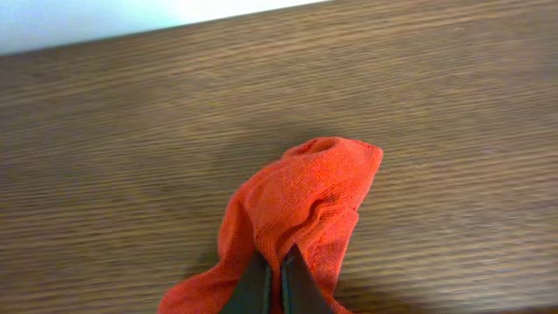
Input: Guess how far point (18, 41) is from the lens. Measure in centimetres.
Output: roughly 14.2 cm
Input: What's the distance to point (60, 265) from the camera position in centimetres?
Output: roughly 11.3 cm
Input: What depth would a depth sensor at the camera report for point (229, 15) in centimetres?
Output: roughly 14.1 cm
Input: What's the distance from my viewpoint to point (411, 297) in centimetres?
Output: roughly 10.0 cm
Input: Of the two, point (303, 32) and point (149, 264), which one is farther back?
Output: point (303, 32)
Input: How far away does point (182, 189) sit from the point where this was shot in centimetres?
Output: roughly 11.8 cm
